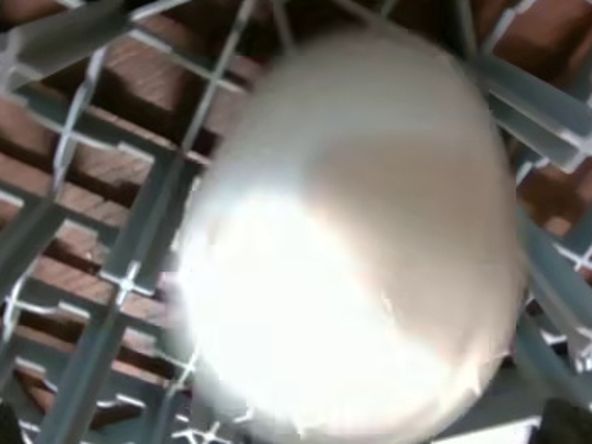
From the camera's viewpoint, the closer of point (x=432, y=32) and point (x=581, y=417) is point (x=581, y=417).
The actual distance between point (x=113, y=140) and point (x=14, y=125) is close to 0.048m.
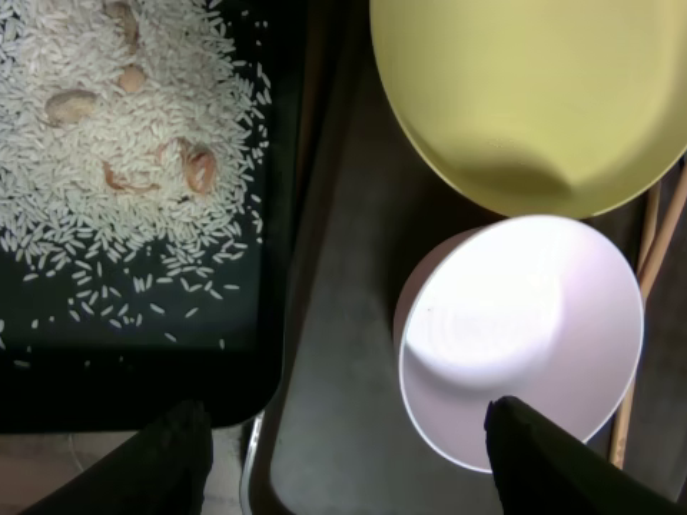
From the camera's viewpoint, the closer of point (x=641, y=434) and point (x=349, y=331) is point (x=349, y=331).
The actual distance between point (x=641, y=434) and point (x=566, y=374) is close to 0.092m.
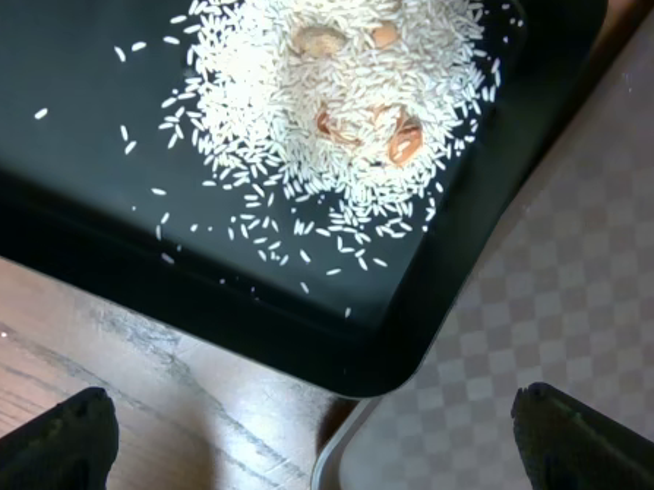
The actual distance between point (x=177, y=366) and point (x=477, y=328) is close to 0.147m.
